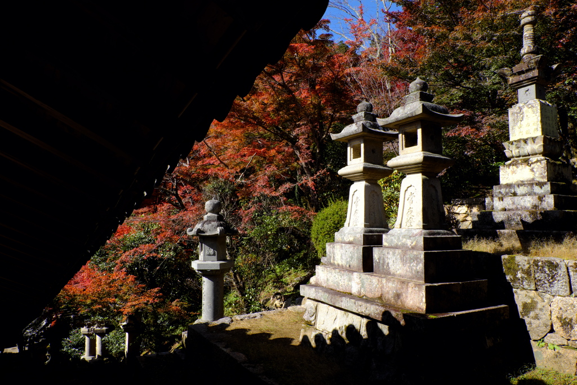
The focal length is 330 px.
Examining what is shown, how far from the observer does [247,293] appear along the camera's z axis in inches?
319

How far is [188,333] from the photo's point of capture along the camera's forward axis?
5.40 meters

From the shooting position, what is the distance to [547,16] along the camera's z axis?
7.55m

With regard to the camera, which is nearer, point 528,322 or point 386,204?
point 528,322

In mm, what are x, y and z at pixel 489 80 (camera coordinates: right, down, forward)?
(5419, -3016, 9008)

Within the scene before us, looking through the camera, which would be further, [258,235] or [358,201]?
[258,235]

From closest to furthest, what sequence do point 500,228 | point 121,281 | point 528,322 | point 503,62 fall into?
point 528,322 → point 500,228 → point 121,281 → point 503,62

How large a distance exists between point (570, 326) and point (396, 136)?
265cm

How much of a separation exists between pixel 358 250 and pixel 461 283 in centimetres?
114

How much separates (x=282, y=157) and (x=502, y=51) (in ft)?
20.8

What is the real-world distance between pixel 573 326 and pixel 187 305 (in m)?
7.31

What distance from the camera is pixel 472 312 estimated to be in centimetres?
318

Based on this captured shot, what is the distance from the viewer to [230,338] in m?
4.68

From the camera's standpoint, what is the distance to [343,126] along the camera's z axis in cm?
1041

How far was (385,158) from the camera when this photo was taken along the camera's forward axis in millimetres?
9953

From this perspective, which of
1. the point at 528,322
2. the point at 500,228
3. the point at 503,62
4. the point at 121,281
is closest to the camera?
the point at 528,322

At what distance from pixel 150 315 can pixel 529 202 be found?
25.4ft

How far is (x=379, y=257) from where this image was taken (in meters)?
3.71

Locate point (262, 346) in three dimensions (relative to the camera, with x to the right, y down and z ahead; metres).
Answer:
(-0.33, 1.95, 4.23)

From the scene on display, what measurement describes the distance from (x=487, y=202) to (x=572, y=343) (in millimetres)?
2732

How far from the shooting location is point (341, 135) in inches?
182

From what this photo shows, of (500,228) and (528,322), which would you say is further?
(500,228)

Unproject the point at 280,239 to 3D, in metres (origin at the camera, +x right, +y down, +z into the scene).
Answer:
(-0.20, 1.21, 8.68)
